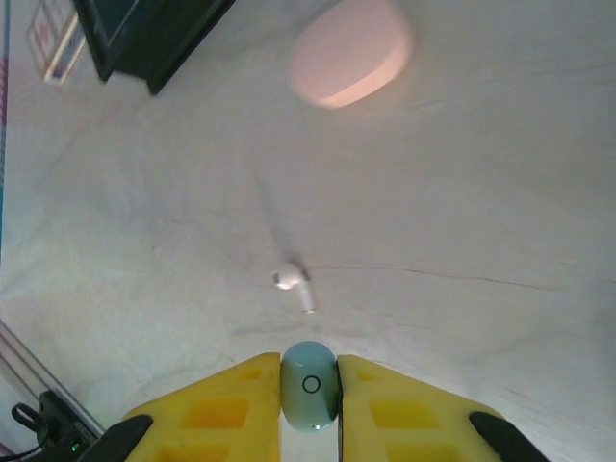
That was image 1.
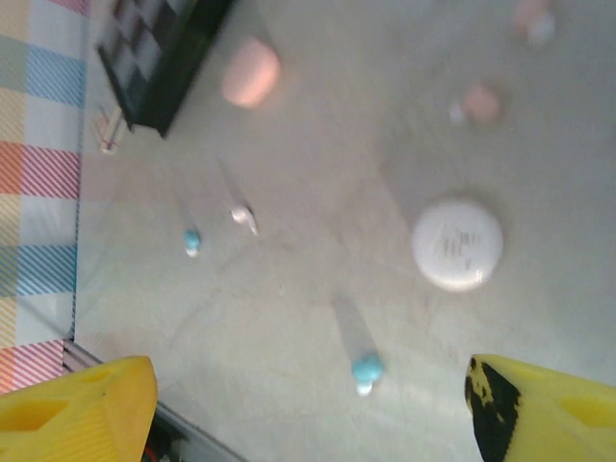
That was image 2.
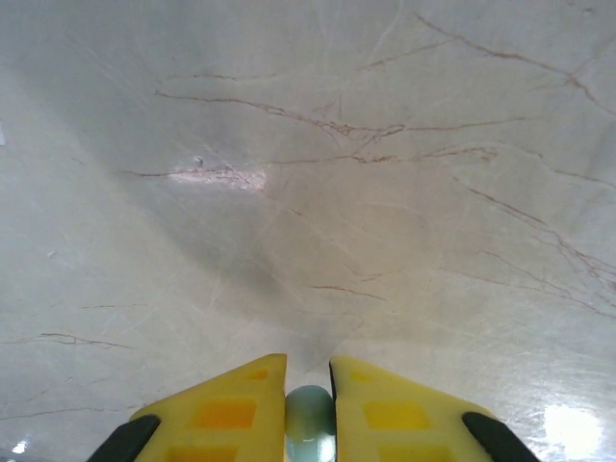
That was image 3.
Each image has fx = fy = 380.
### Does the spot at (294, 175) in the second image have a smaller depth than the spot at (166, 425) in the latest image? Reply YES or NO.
NO

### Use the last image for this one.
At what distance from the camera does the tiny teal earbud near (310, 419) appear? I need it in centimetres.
8.1 cm

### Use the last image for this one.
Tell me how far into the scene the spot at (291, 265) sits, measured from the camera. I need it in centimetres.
9.3 cm

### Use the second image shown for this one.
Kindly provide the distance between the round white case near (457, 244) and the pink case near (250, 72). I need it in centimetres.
22.2 cm

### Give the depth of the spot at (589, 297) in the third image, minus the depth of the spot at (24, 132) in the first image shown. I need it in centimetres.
-35.5 cm

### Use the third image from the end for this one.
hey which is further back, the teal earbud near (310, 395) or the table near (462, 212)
the table

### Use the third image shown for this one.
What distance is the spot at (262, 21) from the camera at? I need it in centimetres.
6.6 cm

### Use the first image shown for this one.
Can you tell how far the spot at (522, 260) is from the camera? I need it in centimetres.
16.2 cm

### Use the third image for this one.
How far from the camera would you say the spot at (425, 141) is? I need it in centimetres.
7.2 cm

